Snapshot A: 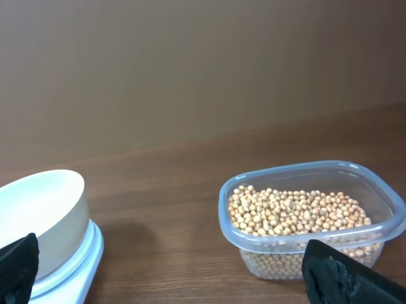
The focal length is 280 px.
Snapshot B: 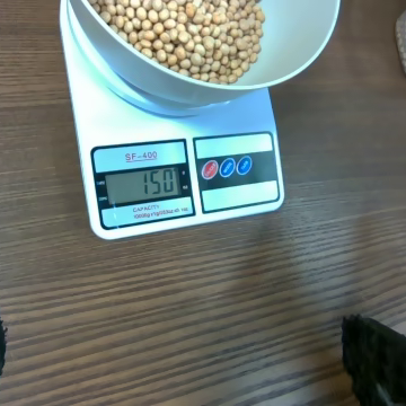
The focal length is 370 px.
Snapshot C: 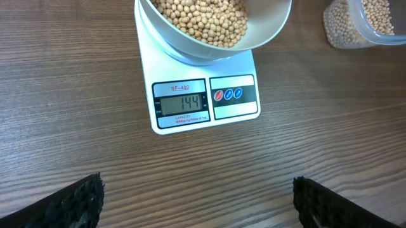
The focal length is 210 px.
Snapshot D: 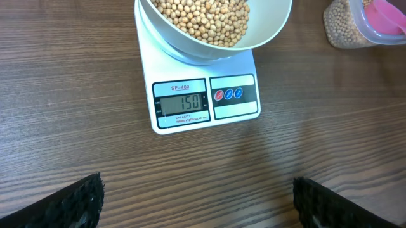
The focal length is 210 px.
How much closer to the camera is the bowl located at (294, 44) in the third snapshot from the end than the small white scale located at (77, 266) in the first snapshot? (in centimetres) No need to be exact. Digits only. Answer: 8
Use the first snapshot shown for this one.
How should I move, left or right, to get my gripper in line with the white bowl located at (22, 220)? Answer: left
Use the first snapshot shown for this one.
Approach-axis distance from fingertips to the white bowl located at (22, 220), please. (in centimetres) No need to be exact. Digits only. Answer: 24
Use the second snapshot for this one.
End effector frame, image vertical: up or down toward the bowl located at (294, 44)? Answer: up
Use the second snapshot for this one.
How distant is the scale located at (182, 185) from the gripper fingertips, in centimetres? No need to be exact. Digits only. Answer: 17
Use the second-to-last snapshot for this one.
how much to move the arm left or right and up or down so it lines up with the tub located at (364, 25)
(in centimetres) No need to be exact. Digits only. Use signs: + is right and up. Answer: 24, 6
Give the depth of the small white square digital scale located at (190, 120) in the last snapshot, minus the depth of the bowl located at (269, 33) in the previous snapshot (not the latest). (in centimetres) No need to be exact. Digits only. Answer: 4
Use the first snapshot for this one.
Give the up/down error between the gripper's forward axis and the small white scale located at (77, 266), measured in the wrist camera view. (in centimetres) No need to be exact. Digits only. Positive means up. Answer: -18
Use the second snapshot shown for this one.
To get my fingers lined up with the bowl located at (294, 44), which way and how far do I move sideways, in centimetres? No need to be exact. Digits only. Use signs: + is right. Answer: 7
